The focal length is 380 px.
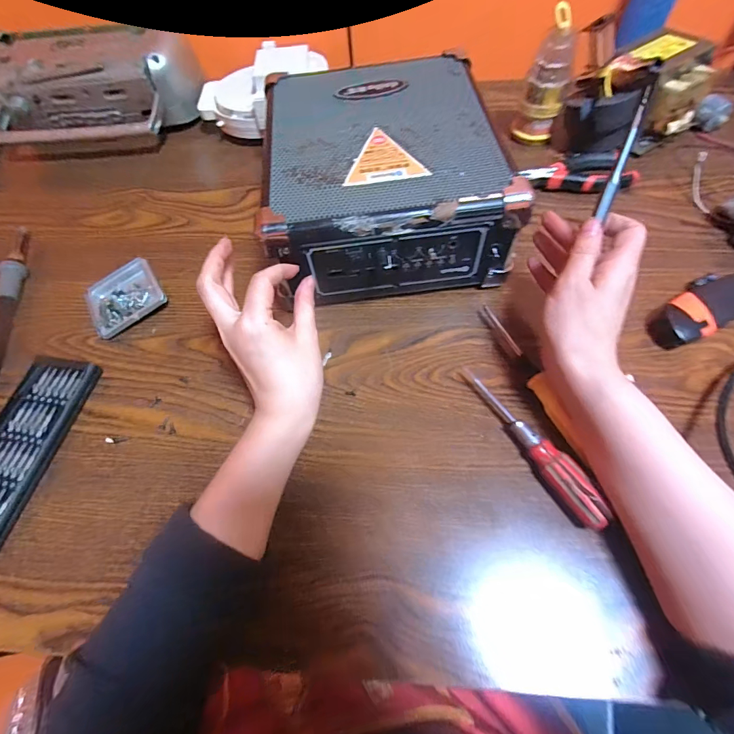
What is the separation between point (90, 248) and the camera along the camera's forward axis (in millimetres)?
418

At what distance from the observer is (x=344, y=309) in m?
0.369

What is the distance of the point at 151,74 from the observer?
453 millimetres

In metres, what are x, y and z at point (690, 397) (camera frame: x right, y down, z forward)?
(0.262, 0.025, 0.308)

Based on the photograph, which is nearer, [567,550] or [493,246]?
[567,550]

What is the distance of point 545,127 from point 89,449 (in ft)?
1.912

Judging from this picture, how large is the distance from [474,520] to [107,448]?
0.299 metres

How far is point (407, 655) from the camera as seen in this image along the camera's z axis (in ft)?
0.789

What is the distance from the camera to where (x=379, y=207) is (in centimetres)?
29.3

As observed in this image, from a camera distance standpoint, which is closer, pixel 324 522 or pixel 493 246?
pixel 324 522

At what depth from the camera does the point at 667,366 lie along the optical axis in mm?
321

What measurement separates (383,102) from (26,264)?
15.76 inches

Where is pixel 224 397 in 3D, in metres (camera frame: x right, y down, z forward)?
(-0.124, 0.027, 0.331)

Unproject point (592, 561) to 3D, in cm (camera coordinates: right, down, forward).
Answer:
(15.1, 13.0, 25.5)

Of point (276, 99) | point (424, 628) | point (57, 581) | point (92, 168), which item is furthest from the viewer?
point (92, 168)

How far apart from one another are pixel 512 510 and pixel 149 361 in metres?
0.334

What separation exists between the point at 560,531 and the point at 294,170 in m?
0.346

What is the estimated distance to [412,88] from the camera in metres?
0.367

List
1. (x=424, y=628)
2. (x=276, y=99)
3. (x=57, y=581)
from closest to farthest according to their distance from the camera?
(x=424, y=628) < (x=57, y=581) < (x=276, y=99)

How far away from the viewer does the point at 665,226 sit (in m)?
0.400

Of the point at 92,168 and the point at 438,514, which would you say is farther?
the point at 92,168

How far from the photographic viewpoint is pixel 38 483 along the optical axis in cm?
30.4

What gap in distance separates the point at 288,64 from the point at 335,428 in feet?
1.475
